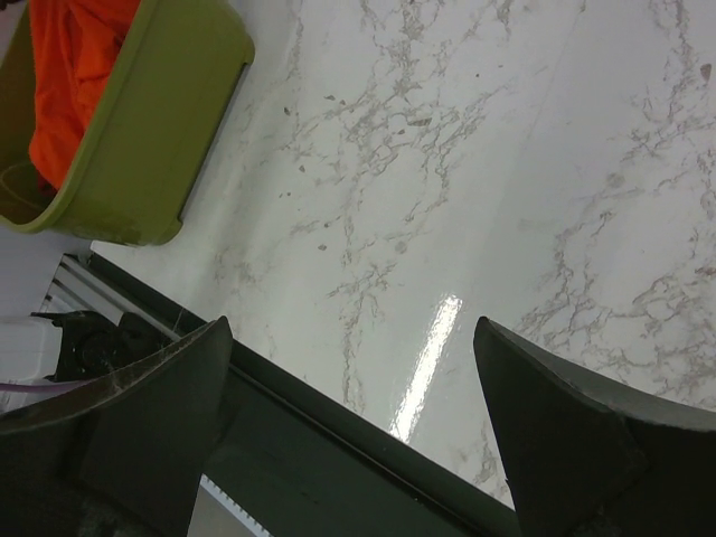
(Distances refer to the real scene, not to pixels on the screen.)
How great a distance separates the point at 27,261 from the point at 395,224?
61.0 centimetres

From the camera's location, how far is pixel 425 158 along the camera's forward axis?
0.445 meters

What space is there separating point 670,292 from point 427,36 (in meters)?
0.347

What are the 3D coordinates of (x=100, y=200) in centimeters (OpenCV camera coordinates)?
(-28.1, -7.6, 47.6)

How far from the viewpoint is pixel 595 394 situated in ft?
0.278

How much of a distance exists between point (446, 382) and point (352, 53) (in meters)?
0.388

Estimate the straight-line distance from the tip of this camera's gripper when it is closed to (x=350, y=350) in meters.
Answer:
0.300

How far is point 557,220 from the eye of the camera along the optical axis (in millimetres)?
374

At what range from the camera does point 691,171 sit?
1.101ft

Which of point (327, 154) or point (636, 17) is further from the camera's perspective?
point (327, 154)

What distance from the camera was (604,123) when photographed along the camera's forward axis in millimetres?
372

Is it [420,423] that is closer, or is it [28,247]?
[420,423]

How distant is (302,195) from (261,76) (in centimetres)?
19.7

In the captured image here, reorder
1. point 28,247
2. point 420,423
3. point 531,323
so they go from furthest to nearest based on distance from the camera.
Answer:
point 28,247
point 420,423
point 531,323

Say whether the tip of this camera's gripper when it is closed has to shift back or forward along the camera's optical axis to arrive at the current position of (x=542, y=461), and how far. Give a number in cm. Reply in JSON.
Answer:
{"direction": "back", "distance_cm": 5.1}

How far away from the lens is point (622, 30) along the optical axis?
380 millimetres

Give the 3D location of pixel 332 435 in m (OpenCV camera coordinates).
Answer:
(-0.023, 0.165, 0.434)

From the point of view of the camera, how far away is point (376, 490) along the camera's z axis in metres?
0.400

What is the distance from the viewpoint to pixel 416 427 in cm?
39.7

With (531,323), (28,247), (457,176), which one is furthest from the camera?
(28,247)

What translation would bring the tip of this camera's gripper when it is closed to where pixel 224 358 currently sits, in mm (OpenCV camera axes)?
(-42, 9, -3)

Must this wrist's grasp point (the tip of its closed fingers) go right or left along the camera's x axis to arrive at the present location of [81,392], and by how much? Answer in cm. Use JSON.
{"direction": "left", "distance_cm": 5.5}

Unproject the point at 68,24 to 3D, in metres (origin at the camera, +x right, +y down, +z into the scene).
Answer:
(-0.343, -0.293, 0.516)

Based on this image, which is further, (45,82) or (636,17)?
(45,82)

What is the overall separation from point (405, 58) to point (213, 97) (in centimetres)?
25.1

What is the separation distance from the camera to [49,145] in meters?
0.559

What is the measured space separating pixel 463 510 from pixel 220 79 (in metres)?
0.555
